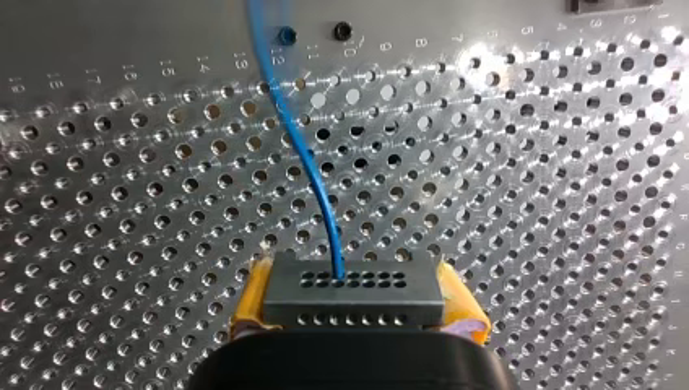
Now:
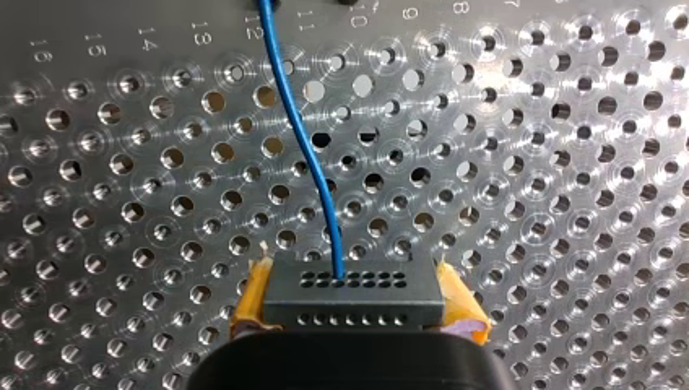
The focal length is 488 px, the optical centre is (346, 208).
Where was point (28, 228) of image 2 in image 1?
[115, 196]
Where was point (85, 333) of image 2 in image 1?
[153, 273]
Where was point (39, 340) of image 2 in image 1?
[120, 278]
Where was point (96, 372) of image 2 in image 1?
[160, 302]
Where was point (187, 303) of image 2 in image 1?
[227, 251]
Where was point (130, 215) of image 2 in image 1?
[187, 188]
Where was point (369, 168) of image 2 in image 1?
[357, 155]
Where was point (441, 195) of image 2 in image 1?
[409, 175]
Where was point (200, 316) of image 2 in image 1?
[236, 261]
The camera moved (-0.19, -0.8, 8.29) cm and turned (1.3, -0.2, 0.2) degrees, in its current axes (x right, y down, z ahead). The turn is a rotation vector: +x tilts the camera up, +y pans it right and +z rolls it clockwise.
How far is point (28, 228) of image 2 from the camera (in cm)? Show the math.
Same point in image 1: (115, 196)
Lens distortion: small
Without the rotation = (115, 196) rotated by (-1.3, 0.2, -0.2) degrees = (117, 208)
Shift in x = 117 - 28 = 89 px
Pixels from centre = 117 - 346 = -229 px
Depth = (focal length · move right - pixels from centre · move ahead) / shift = (488 · (-0.19) - (-229) · 8.29) / 89 = (-92.72 - (-1898.41)) / 89 = 1805.69 / 89 = 20.3 cm
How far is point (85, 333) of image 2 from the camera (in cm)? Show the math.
Same point in image 1: (153, 273)
Lens distortion: small
Without the rotation = (153, 273) rotated by (-1.3, 0.2, -0.2) degrees = (155, 285)
Shift in x = 155 - 85 = 70 px
Pixels from centre = 155 - 346 = -191 px
Depth = (focal length · move right - pixels from centre · move ahead) / shift = (488 · (-0.19) - (-191) · 8.29) / 70 = (-92.72 - (-1583.39)) / 70 = 1490.67 / 70 = 21.3 cm
